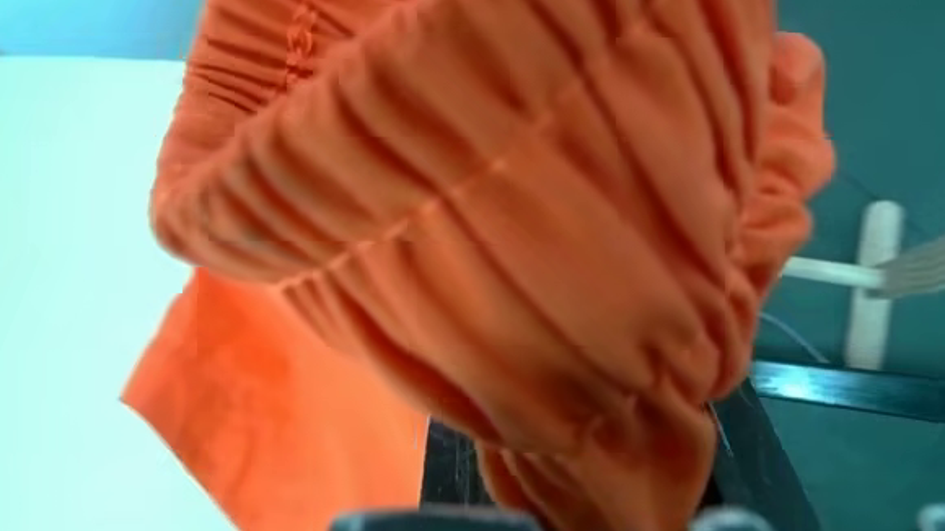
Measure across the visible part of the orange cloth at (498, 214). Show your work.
Real size ~ 9.0 cm
Endpoints: (152, 214), (807, 214)
Size in the image = 807 - 152 = 655 px
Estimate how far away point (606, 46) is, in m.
0.071
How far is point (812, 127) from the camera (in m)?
0.091
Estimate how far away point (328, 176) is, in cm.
7.4
